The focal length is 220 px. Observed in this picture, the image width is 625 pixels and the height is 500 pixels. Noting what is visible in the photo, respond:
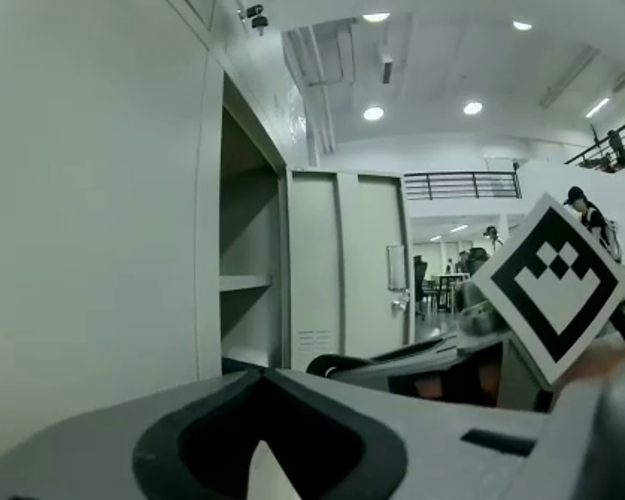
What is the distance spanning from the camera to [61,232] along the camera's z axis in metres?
0.05

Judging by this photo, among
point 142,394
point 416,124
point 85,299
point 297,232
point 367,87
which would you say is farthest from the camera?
point 416,124

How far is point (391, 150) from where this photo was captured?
596.4cm

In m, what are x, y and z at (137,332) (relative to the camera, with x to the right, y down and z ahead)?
(-0.082, 0.040, 0.083)

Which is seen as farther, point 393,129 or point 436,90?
point 393,129

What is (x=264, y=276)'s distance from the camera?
0.42 meters

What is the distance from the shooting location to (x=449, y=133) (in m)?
5.89

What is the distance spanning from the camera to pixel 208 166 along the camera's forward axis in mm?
155

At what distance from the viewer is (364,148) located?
6019 millimetres

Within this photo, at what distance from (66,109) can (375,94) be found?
5.93 metres

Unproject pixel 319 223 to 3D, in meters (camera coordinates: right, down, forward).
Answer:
(0.015, -0.052, 0.441)

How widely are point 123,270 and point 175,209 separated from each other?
5.2 centimetres

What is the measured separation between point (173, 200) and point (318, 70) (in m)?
4.78

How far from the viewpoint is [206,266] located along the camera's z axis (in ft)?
0.48

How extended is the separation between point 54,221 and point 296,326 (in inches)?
15.91

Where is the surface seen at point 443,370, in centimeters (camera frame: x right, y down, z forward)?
(7.8, 6.6, 11.7)

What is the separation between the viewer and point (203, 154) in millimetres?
149

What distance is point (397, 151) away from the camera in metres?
5.95

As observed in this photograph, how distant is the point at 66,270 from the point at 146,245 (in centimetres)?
4.4

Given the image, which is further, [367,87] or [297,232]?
[367,87]

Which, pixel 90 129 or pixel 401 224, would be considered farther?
pixel 401 224

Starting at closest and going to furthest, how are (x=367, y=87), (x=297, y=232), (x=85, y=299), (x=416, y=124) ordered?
(x=85, y=299)
(x=297, y=232)
(x=367, y=87)
(x=416, y=124)

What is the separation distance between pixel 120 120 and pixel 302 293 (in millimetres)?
385
